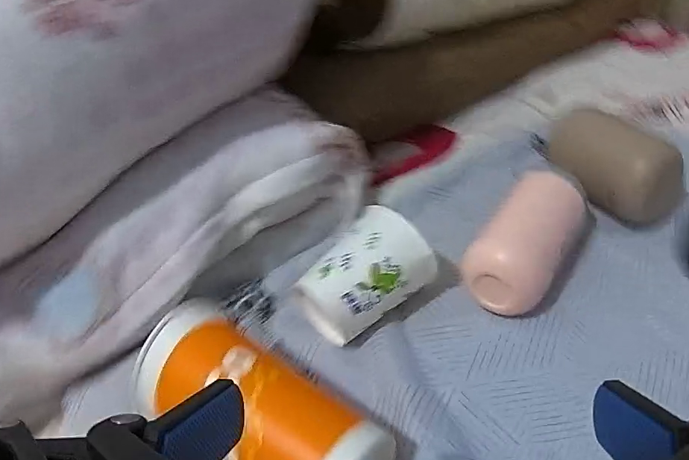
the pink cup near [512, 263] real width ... 6 cm
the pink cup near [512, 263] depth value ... 35 cm
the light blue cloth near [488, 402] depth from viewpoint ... 33 cm
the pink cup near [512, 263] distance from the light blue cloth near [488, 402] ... 9 cm
